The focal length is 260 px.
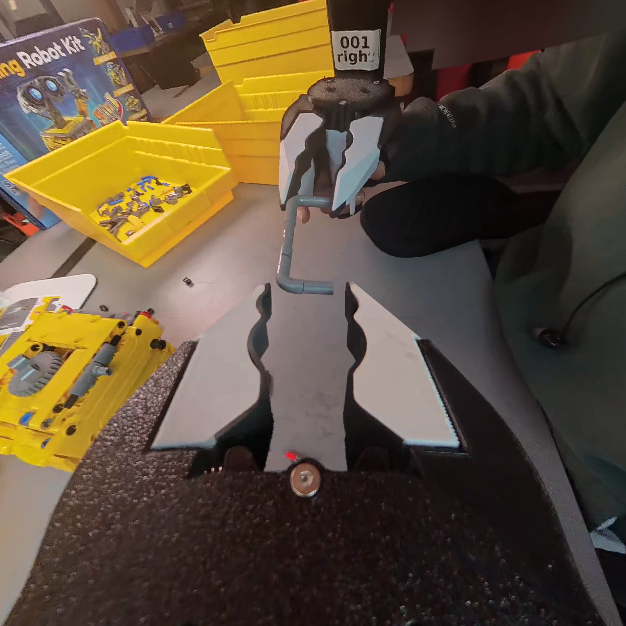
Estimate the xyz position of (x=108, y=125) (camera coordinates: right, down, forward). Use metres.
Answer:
(-0.380, -0.349, 0.488)

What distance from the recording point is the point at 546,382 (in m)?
0.181

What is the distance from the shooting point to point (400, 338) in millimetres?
96

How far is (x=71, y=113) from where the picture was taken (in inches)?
18.71

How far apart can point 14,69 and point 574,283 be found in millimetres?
765

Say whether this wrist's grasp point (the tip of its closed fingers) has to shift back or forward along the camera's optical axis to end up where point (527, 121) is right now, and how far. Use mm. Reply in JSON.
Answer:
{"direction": "forward", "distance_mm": 135}

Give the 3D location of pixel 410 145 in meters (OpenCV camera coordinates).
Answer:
(0.110, -0.189, 0.295)

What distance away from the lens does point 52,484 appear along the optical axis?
8.69 inches

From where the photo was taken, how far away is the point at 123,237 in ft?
1.425

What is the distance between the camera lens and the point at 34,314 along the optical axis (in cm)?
34.3

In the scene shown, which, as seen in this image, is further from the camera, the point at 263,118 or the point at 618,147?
the point at 263,118

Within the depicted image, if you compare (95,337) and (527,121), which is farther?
(527,121)

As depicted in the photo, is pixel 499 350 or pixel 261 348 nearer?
pixel 261 348

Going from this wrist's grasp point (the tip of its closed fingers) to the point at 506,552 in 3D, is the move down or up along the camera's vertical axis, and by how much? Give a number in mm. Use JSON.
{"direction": "down", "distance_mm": 54}

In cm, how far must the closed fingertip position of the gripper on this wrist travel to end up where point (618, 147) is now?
20.4

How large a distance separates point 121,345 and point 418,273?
0.912 ft

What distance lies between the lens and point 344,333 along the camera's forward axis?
0.859 feet

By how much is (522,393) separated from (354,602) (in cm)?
22.7

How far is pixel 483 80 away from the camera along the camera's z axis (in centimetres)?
87.4

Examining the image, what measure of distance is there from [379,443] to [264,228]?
0.371m

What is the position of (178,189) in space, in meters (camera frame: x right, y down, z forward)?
(-0.246, -0.226, 0.481)

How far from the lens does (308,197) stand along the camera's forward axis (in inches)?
6.98

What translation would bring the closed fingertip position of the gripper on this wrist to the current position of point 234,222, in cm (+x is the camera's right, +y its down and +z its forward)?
(-12.4, -12.9, 26.2)

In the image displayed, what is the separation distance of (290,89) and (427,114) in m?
0.349

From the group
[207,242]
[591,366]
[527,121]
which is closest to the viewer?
[591,366]

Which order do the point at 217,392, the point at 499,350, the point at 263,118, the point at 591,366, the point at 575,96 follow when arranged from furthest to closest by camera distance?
the point at 263,118 > the point at 575,96 > the point at 499,350 > the point at 591,366 > the point at 217,392

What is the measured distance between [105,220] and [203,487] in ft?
1.888
